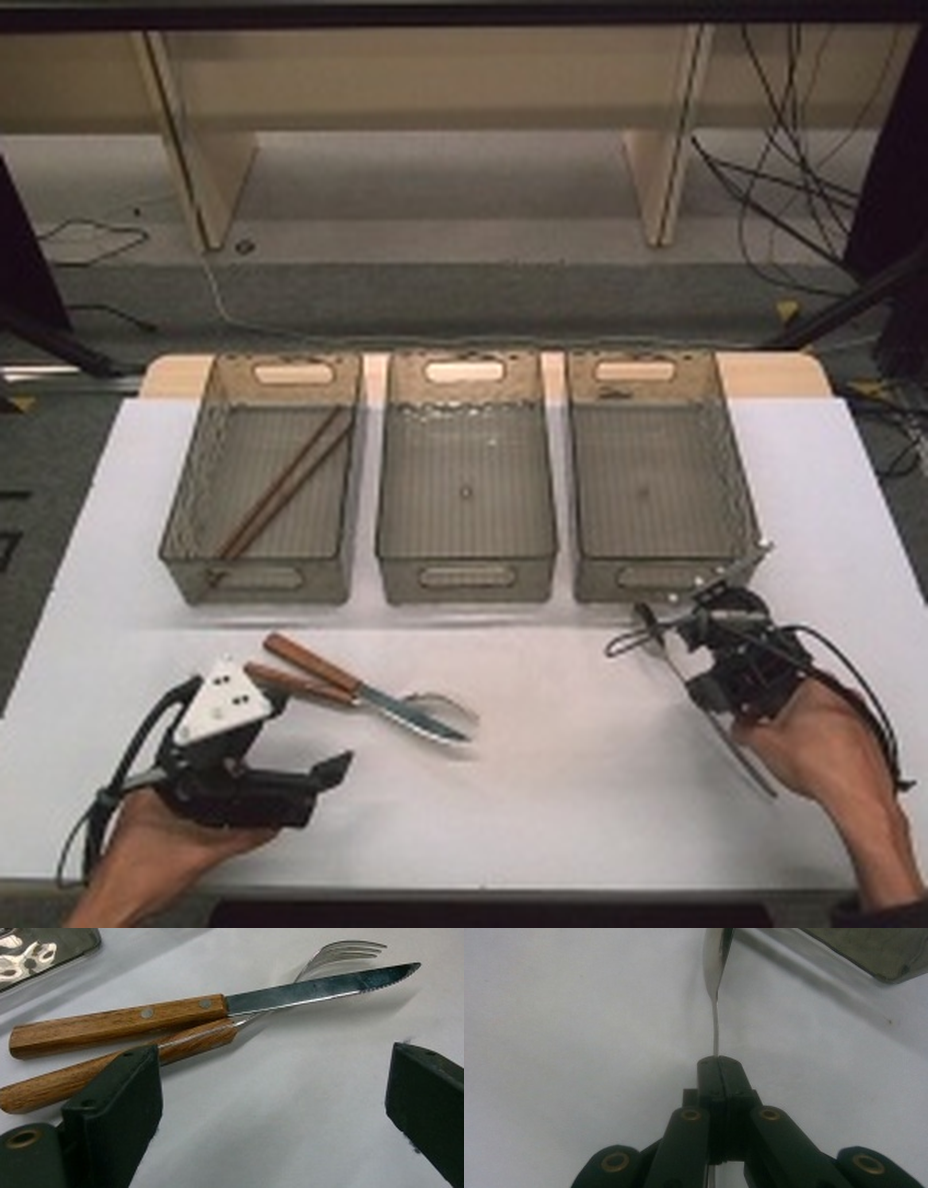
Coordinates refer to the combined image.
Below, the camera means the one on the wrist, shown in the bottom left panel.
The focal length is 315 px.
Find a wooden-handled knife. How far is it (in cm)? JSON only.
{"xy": [197, 1011], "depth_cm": 14.9}
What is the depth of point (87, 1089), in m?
0.070
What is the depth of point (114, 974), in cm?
17.7
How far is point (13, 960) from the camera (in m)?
0.154
